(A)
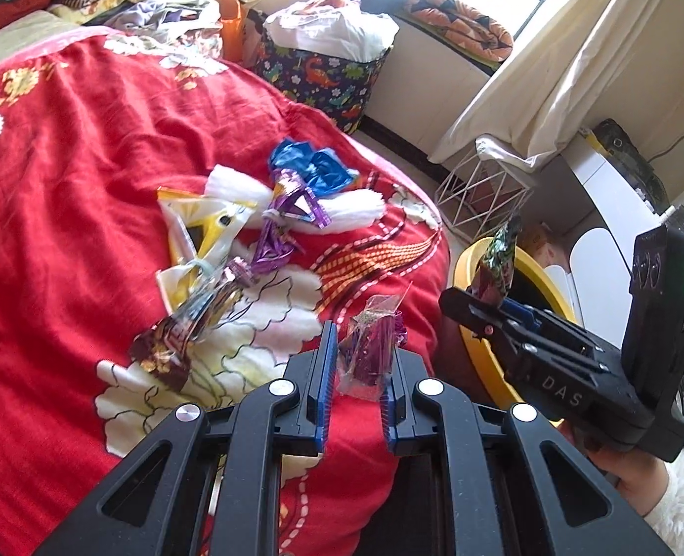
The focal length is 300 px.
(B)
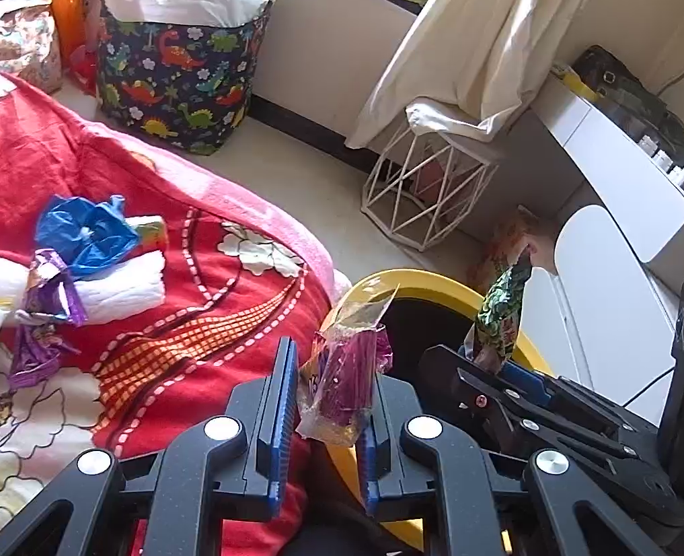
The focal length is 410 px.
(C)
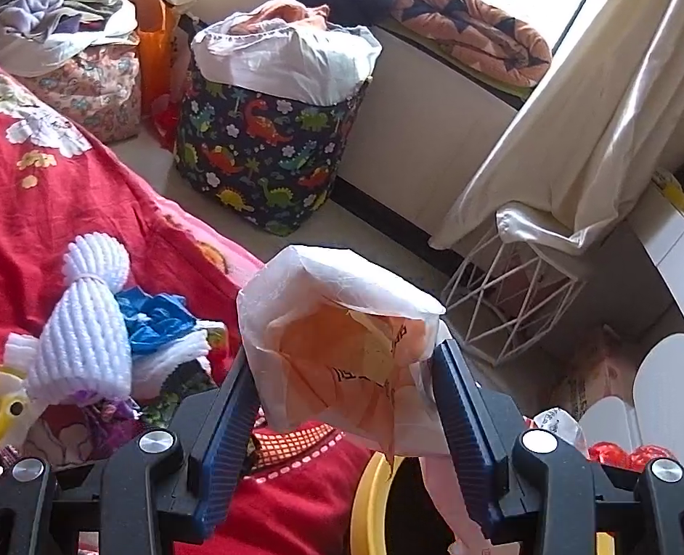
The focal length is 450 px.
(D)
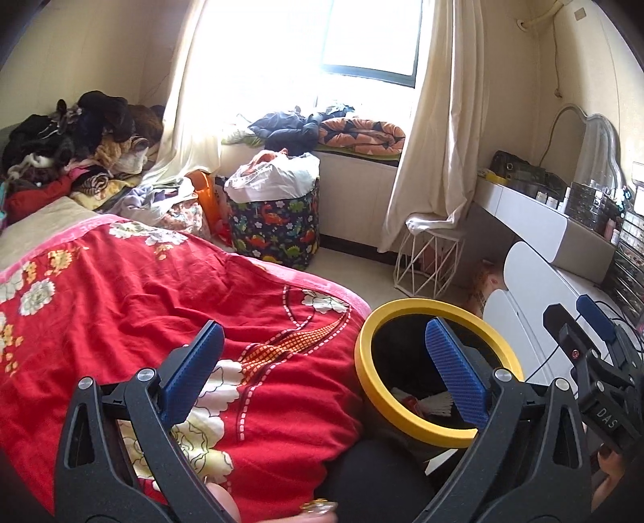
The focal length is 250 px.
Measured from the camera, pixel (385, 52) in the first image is 94.8 cm away.
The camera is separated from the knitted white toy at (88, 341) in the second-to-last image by 20.2 cm.
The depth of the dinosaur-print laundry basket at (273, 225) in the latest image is 122.9 cm.
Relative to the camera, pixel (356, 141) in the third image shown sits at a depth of 149.3 cm.
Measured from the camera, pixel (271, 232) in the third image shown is 133.9 cm away.
